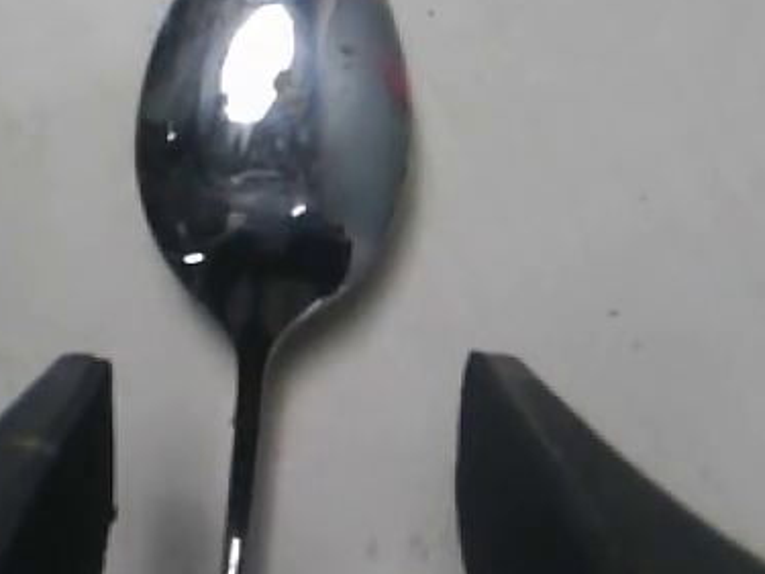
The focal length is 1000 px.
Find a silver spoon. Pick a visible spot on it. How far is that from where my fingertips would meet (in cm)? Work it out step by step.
Where the fingertips would meet: at (288, 423), depth: about 12.0 cm
Silver spoon: at (266, 148), depth: about 13.8 cm
Ahead = object depth - fingertip depth = 13.8 - 12.0 = 1.8 cm
Right of the fingertips: about -0.3 cm
Down from the fingertips: about -3.3 cm
Distance = sqrt(ahead^2 + right^2 + down^2) = sqrt(1.8^2 + (-0.3)^2 + (-3.3)^2) = 3.8 cm
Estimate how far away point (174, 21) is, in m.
0.144
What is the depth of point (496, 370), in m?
0.110
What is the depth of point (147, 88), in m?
0.142
